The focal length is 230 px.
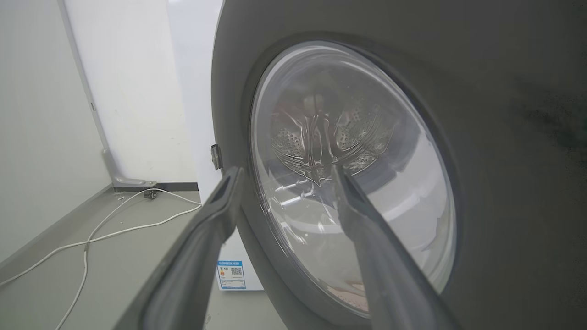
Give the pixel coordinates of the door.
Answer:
(505, 137)

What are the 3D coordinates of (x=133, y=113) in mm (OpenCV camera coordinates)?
(-734, -207, 1034)

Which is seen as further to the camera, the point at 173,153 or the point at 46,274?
the point at 173,153

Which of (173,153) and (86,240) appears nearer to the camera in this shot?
(86,240)

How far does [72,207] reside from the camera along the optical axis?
2.988 feet

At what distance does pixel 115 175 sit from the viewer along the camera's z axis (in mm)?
1138

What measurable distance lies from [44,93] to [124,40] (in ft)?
1.15

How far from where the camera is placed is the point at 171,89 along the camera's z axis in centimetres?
98.7

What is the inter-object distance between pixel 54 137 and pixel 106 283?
1.939 ft

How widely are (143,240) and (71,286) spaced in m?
0.24

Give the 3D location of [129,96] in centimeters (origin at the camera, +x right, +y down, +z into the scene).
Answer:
(-73.3, -27.6, 100.3)

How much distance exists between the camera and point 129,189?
1.17m

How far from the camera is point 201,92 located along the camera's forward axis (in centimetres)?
41.4

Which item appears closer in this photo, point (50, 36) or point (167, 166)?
point (50, 36)

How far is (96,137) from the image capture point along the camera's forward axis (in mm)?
1036

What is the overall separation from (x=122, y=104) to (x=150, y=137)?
0.601 ft

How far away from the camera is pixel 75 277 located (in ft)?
2.34

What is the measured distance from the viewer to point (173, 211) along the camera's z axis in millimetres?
1045
